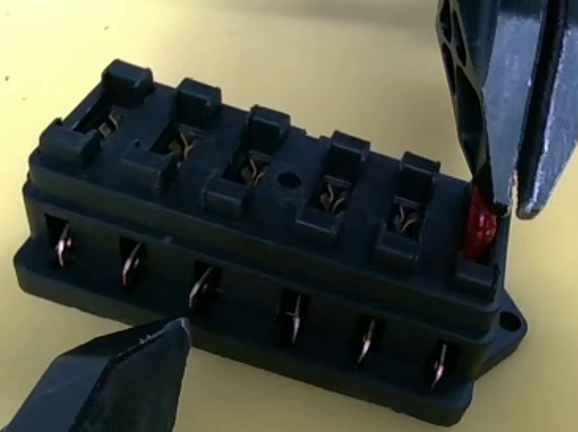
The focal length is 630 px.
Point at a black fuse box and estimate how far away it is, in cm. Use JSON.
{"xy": [316, 268], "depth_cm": 11.6}
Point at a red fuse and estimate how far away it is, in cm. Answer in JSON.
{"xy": [480, 223], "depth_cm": 11.4}
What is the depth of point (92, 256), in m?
0.128
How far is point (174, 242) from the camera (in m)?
0.121
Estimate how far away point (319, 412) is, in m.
0.128
